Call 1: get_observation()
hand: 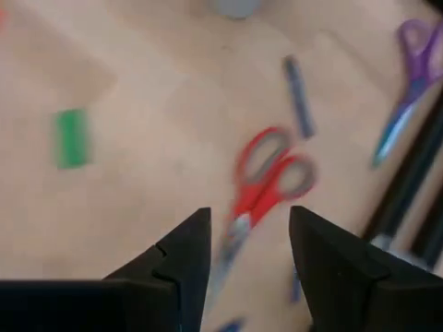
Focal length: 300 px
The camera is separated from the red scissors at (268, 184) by 289 millimeters.
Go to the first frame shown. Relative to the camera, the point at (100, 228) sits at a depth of 254 millimeters.
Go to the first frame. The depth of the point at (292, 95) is 311 millimeters.
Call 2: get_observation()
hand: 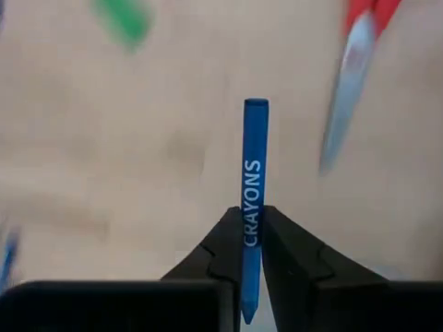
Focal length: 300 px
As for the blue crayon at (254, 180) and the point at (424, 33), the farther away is the point at (424, 33).
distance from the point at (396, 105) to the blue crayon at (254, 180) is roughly 165 millimeters
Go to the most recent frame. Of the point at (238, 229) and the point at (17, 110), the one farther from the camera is the point at (17, 110).
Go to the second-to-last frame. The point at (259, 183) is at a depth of 287 millimeters.
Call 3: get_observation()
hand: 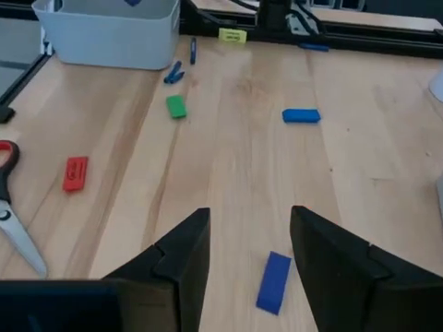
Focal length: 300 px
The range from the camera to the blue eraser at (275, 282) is 255 millimeters.
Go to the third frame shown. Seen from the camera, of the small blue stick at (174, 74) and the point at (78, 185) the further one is the small blue stick at (174, 74).
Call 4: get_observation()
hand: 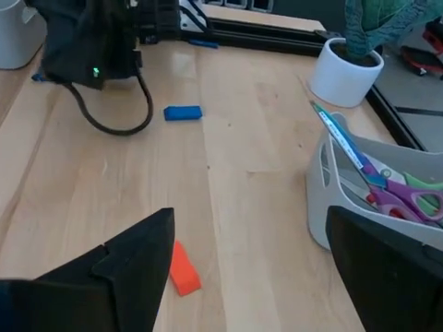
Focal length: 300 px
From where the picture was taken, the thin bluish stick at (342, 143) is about 300 millimeters away.
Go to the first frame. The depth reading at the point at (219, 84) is 293 millimeters.
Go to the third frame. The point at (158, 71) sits 464 millimeters from the camera.
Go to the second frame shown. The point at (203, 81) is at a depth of 222 millimeters.
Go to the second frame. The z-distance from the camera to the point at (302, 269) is 62 millimeters.
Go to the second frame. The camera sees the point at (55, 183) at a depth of 264 millimeters.
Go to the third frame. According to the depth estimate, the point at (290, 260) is 269 millimeters from the camera.
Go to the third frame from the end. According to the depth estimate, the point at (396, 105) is 207 millimeters from the camera.
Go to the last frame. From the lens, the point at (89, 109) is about 380 millimeters away.
